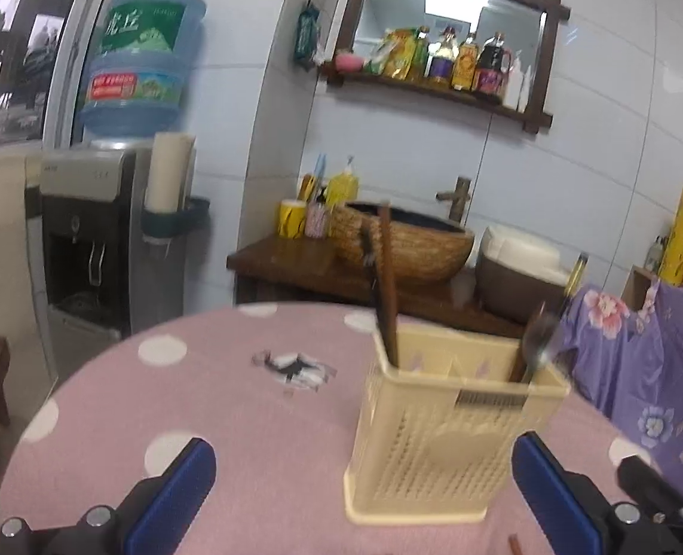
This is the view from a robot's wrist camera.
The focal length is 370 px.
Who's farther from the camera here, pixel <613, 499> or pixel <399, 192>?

Pixel <399, 192> is the farther one.

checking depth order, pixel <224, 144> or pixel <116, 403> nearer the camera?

The nearer one is pixel <116, 403>.

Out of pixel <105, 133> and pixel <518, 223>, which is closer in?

Pixel <105, 133> is in front.

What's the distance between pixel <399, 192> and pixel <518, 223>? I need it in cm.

42.8 centimetres or so.

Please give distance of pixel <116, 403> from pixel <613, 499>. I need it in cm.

Around 59.0 centimetres.

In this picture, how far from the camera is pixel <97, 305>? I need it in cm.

It's roughly 76.5 centimetres from the lens.

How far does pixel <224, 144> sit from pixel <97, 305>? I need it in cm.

Somewhere around 51.1 centimetres.

